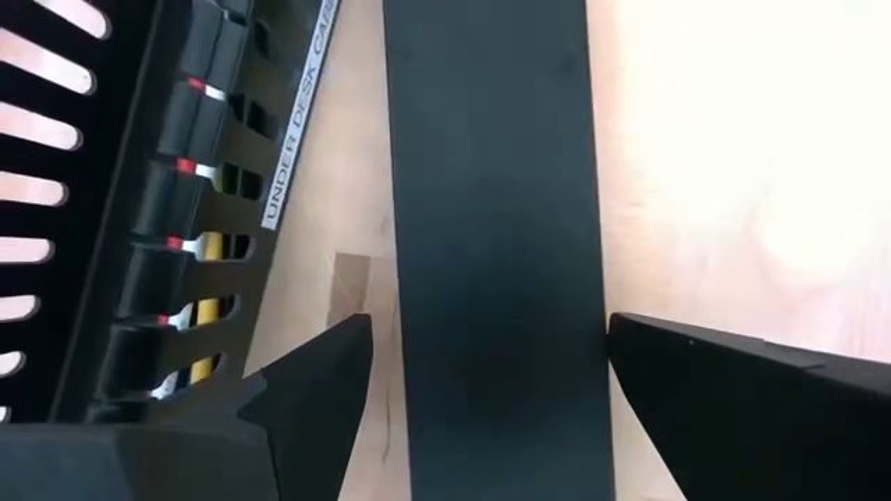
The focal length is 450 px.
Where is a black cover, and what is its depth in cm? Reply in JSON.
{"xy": [487, 56], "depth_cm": 10.9}
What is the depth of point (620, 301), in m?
0.118
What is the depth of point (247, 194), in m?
0.106
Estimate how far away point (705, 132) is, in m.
0.117
